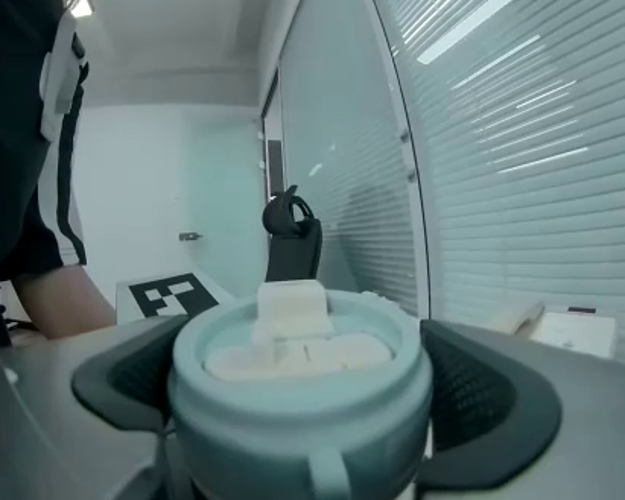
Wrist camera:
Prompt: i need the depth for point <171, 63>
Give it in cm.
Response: 193.6

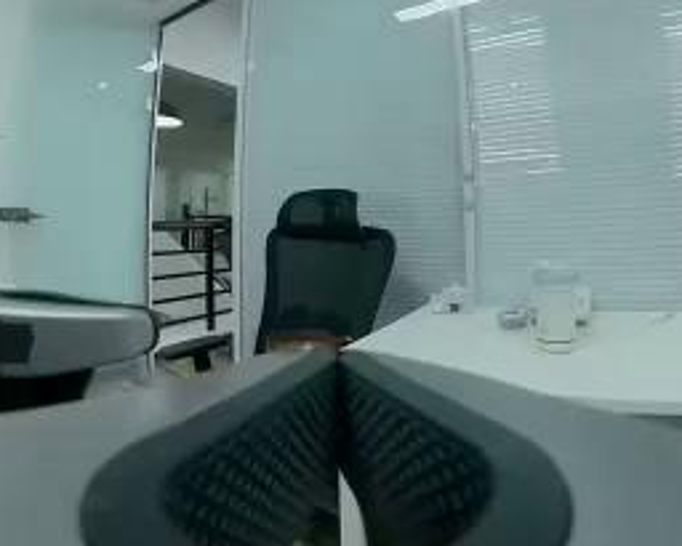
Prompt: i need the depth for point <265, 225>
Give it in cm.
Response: 185.5

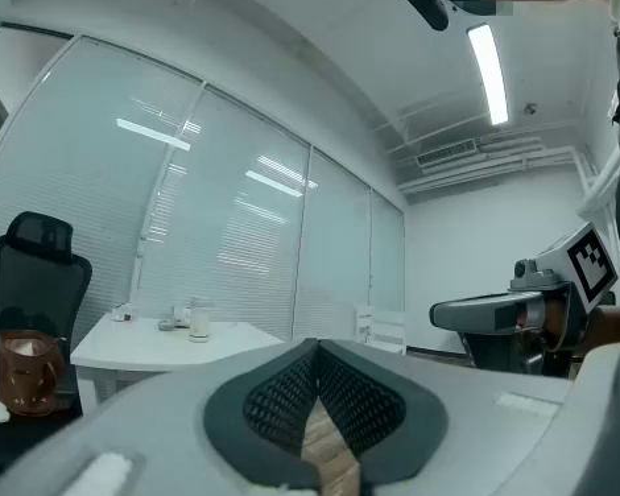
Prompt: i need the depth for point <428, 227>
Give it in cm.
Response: 301.2

